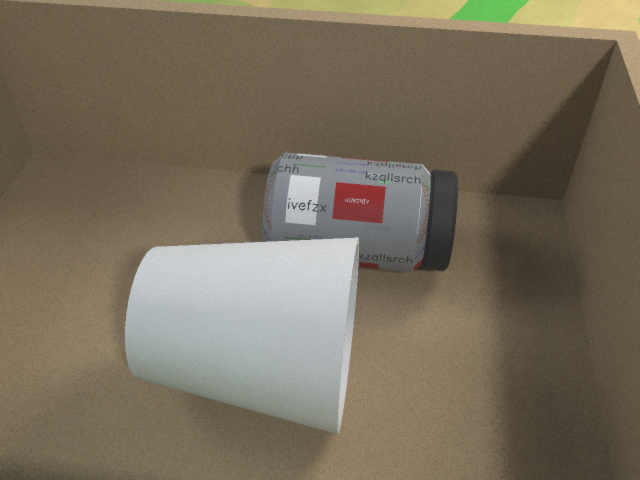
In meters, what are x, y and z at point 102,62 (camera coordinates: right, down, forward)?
(-0.138, -0.112, 0.430)

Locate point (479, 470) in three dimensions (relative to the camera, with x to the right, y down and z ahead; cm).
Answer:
(7.5, 10.8, 31.9)

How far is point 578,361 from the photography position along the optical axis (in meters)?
0.363

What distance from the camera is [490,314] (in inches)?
15.21

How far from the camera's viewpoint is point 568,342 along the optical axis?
37.2 centimetres

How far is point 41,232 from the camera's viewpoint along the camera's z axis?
17.08 inches

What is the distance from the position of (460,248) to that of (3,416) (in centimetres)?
27.3

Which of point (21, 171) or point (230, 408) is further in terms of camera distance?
point (21, 171)

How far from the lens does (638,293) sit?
1.008ft

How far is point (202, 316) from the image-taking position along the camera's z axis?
11.37 inches

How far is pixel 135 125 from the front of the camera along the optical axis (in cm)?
46.2

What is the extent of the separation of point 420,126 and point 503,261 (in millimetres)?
99

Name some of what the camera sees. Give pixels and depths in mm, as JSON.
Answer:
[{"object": "cup", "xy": [249, 325], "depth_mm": 284}]

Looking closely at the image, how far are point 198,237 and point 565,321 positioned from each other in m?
0.226

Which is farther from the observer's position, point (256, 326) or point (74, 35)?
point (74, 35)

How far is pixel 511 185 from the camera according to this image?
45.4 cm

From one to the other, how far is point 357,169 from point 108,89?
0.597 feet

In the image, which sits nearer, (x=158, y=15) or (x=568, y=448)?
(x=568, y=448)
